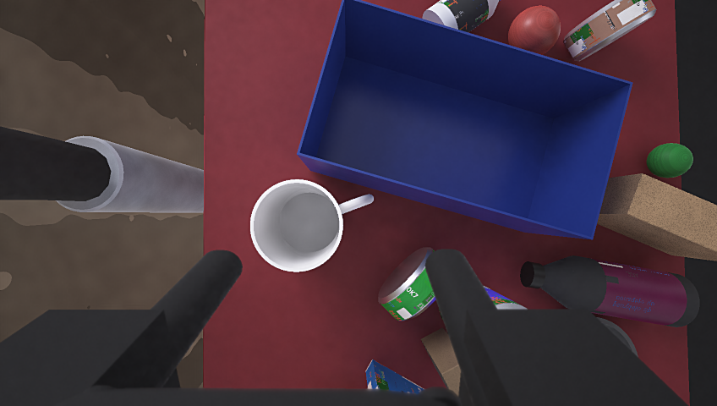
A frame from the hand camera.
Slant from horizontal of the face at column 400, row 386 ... 90 deg
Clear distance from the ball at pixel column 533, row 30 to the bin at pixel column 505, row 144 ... 5.2cm
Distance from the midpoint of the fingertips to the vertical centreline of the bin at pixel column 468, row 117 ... 15.6cm
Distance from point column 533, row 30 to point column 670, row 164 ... 23.0cm
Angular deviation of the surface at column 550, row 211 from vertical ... 0 deg
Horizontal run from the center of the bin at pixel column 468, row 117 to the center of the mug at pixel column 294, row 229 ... 18.7cm
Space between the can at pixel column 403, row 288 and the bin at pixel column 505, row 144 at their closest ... 5.0cm
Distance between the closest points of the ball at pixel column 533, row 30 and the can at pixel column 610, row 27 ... 1.0cm
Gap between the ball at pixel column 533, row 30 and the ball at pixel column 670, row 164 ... 18.2cm
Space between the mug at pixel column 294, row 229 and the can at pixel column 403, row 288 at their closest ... 7.4cm
